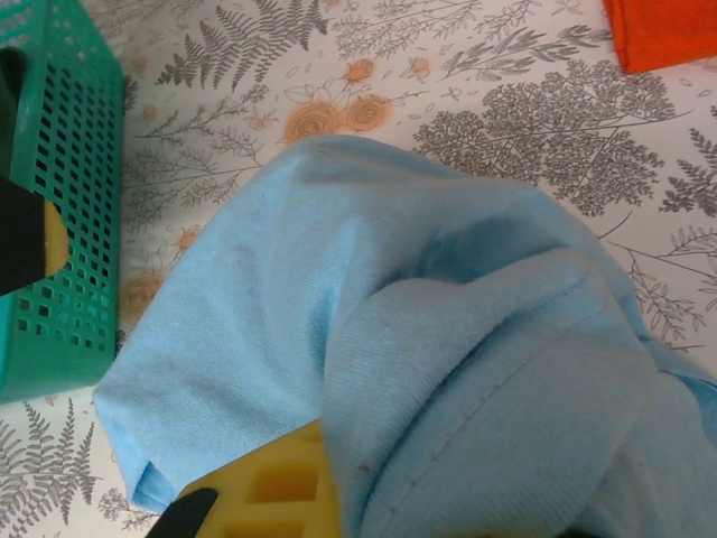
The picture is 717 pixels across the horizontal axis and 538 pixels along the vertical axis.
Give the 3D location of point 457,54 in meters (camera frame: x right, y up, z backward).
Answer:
(0.067, 0.150, -0.304)

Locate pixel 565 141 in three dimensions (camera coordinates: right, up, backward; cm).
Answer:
(12.4, 7.7, -26.4)

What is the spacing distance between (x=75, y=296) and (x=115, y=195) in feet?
0.337

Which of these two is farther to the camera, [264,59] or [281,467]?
[264,59]

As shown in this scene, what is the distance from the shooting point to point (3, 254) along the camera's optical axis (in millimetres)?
180

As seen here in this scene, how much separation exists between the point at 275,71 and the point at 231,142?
0.068 metres

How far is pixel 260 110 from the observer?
0.335 m

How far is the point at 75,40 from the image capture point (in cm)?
31.5

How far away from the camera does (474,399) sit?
2.57 inches

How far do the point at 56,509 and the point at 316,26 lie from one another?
1.277ft

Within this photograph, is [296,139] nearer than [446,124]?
No

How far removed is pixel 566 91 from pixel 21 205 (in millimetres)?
302

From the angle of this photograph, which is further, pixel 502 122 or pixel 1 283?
pixel 502 122

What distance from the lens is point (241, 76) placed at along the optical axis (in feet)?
1.151

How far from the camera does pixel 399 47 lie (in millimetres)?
319

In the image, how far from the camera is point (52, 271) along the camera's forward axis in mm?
202

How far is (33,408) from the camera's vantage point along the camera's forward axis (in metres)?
0.307
